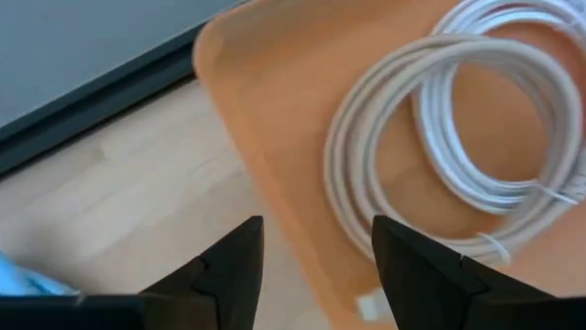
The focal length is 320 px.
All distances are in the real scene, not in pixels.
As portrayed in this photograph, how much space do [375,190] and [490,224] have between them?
0.086m

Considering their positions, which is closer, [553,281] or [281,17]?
[281,17]

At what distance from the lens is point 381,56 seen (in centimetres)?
20.7

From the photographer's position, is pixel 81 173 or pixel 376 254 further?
pixel 81 173

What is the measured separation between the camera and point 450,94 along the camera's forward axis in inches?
7.51

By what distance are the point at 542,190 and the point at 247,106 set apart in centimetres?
18.2

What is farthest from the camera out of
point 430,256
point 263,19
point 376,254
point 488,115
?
point 488,115

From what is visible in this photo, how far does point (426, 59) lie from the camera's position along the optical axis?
0.575ft

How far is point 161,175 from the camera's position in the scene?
0.197 metres

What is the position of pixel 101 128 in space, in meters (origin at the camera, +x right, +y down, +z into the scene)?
(-0.119, -0.023, 0.195)

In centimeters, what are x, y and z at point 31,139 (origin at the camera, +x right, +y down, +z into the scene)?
(-15.4, -1.5, 18.3)

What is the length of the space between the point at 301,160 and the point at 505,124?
0.443 feet

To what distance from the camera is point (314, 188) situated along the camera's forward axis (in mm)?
203

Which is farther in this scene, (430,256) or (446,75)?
(446,75)

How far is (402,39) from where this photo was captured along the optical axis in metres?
0.208

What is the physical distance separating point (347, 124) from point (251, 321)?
0.426ft

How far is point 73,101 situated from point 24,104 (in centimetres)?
3.3

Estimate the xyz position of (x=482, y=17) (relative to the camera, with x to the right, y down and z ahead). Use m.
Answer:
(0.116, -0.091, 0.198)

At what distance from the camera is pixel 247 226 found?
0.095 m

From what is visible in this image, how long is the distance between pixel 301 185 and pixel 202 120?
75mm

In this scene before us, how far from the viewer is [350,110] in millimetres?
190

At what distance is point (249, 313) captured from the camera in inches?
3.35

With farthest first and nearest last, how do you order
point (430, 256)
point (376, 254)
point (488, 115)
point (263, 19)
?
point (488, 115) > point (263, 19) > point (376, 254) > point (430, 256)
